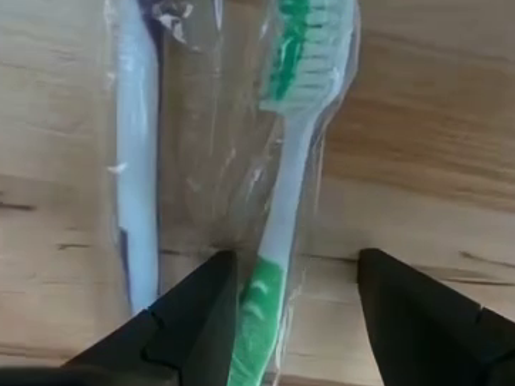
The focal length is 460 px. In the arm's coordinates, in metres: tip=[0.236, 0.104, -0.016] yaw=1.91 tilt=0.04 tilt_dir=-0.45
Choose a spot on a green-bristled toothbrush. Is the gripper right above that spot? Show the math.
Green-bristled toothbrush: at (282, 201)
Spot straight below the gripper: (306, 263)
Gap right in the image ≈ -0.006 m
Gap up in the image ≈ 0.018 m
Image right, in the arm's axes = (cos(yaw), sin(yaw)) = (cos(1.91), sin(1.91)) = (-0.333, 0.943)
Image up, in the arm's axes = (-sin(yaw), cos(yaw)) = (-0.943, -0.333)
Move = gap right × image right + gap up × image up = -0.006 × (-0.333, 0.943) + 0.018 × (-0.943, -0.333) = (-0.015, -0.012) m
New position = tip + move = (0.236, 0.104) + (-0.015, -0.012) = (0.221, 0.092) m
Distance to move = √((-0.015)² + (-0.012)²) = 0.019 m
Lined up (within 0.02 m)? 0.019 < 0.02, so yes
